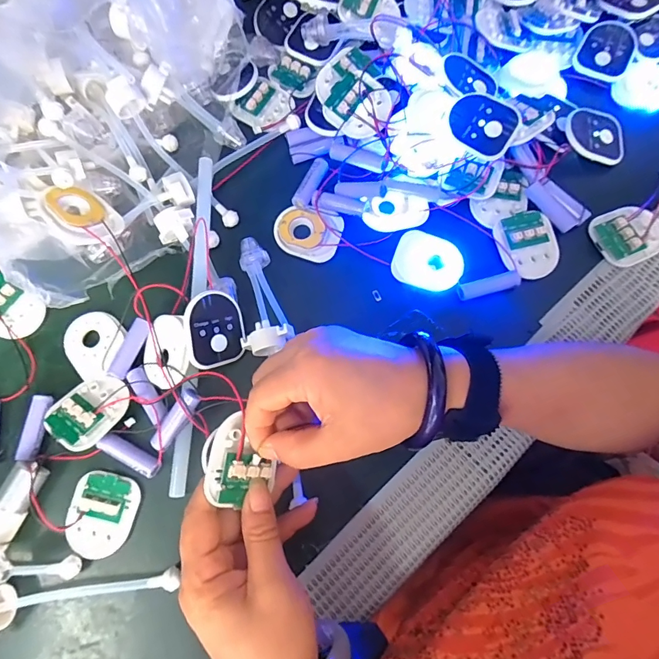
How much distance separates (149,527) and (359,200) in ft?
1.01

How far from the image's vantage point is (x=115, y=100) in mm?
345

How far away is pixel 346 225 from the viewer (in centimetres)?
37.2

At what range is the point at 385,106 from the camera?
0.36 meters

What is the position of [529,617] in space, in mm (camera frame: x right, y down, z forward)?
(104, 150, 223)

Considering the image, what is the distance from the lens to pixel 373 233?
0.37 meters

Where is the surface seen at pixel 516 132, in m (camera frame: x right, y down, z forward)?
(0.154, -0.163, 0.355)

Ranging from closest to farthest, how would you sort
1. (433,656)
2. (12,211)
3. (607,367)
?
(433,656) < (607,367) < (12,211)

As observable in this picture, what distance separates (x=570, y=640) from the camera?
0.20m

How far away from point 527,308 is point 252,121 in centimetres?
29.8

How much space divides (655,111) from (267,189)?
1.227ft

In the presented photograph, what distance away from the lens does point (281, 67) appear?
409mm

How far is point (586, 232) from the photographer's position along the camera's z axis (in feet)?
1.22

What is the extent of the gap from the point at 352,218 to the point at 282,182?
0.254 ft

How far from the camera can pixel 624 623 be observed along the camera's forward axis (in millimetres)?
194

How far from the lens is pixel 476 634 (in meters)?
0.23

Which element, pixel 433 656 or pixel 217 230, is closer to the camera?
pixel 433 656

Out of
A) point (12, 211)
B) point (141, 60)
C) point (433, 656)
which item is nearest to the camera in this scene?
point (433, 656)

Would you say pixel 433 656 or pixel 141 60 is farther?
pixel 141 60

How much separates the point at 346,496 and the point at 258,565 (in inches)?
3.83

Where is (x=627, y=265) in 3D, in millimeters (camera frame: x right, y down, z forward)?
(246, -53, 355)

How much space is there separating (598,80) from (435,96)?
0.17m

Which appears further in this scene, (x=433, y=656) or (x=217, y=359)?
(x=217, y=359)
